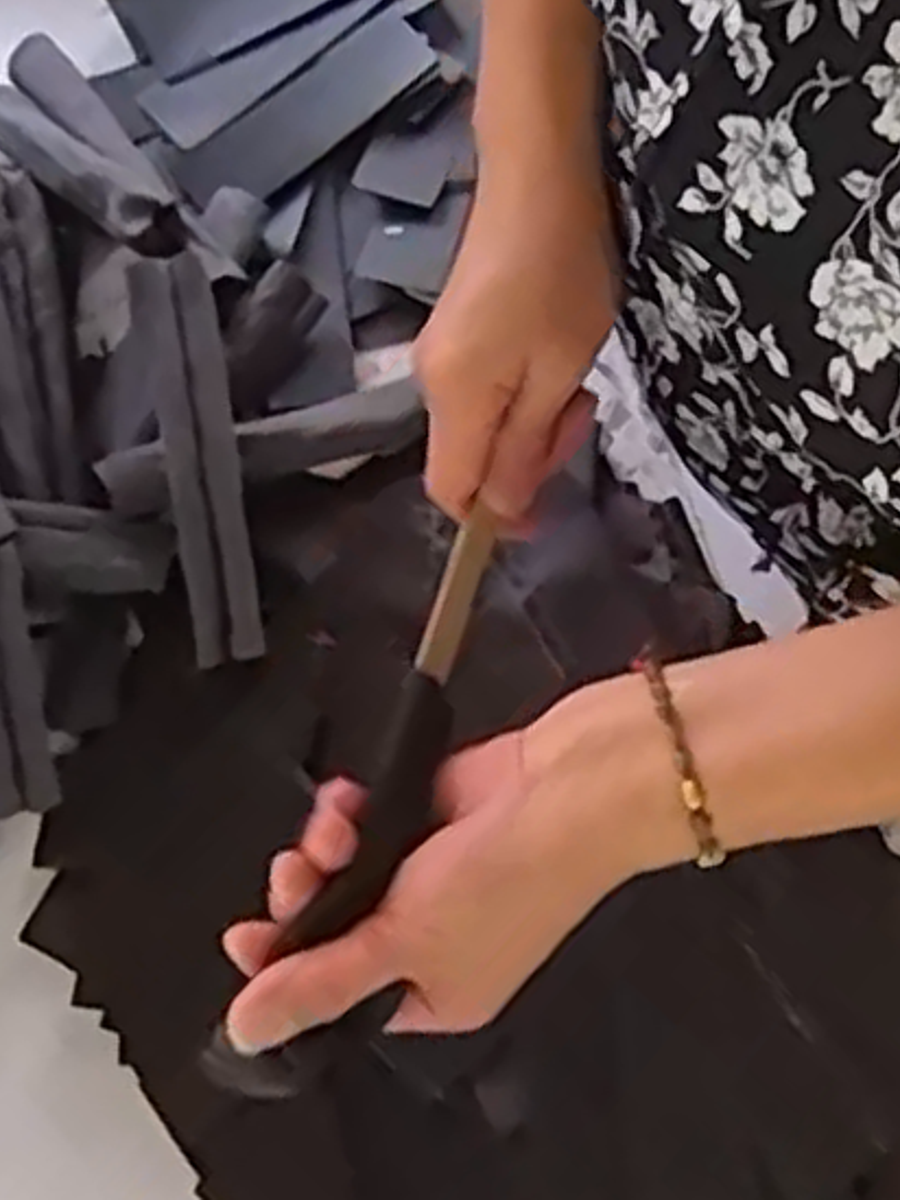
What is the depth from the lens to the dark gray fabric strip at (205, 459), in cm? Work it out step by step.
Opposite edges: (163, 259), (238, 659)
True span across the line of sight ≈ 18.9 cm
Span in pixels = √((238 − 163)² + (659 − 259)²) = 407 px
Focal length ≈ 1340 px
Distance = focal length × true span ÷ span in pixels = 1340 × 18.9 ÷ 407 = 62.2 cm
